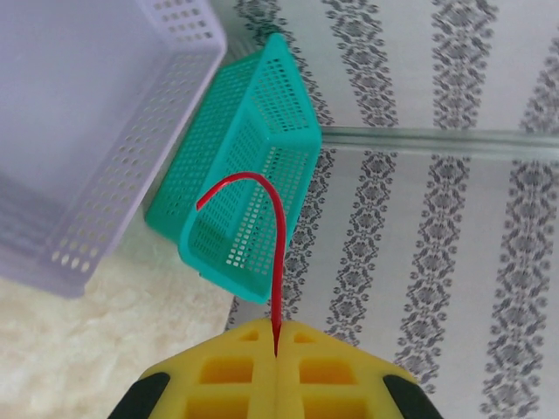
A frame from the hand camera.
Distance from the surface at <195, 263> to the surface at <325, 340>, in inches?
Around 13.2 in.
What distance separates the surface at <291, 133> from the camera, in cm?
Around 67.3 cm.
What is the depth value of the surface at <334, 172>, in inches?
Around 29.8 in.
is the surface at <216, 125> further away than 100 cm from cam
No.
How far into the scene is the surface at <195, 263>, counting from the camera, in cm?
Around 39.5 cm.
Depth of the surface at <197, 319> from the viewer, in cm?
Around 58.6 cm.
